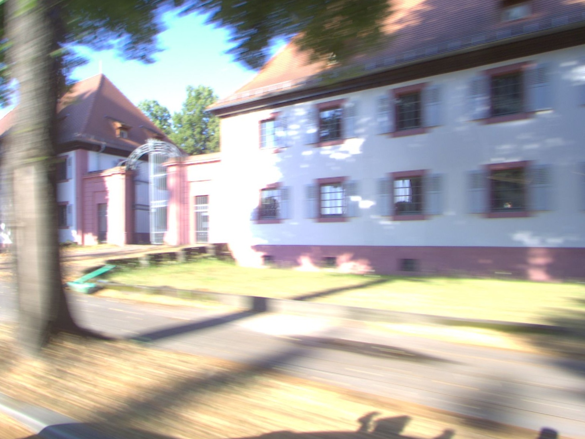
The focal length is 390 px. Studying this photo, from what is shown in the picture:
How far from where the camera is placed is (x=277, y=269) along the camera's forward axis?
14065mm

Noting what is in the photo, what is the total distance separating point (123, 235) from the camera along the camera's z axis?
2240 cm

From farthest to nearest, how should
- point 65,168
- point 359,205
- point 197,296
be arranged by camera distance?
1. point 359,205
2. point 197,296
3. point 65,168

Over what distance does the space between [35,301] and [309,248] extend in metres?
13.0

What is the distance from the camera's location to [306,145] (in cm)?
1668

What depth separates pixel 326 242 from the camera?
1617 cm

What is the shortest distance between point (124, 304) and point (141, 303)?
1.00ft

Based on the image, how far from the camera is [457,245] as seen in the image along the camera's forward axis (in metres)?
13.8

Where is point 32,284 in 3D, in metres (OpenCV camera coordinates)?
(-2.71, 0.65, 3.95)

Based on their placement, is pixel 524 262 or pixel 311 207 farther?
pixel 311 207

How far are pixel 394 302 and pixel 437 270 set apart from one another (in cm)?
694

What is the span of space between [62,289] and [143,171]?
26324mm

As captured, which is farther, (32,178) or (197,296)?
(197,296)

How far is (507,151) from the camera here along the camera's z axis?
1313cm

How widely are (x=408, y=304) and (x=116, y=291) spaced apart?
6.27 m

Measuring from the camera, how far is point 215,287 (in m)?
9.14

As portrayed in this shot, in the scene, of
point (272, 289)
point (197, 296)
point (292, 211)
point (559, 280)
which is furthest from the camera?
point (292, 211)

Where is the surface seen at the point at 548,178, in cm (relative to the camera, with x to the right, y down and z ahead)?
(781, -119, 1256)

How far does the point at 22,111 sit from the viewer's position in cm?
394

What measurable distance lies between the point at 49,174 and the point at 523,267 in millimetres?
13286

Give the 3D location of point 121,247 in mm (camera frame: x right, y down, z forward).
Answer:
(-9091, 1426, 20363)

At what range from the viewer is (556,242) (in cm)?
1249

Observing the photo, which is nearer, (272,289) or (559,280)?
(272,289)
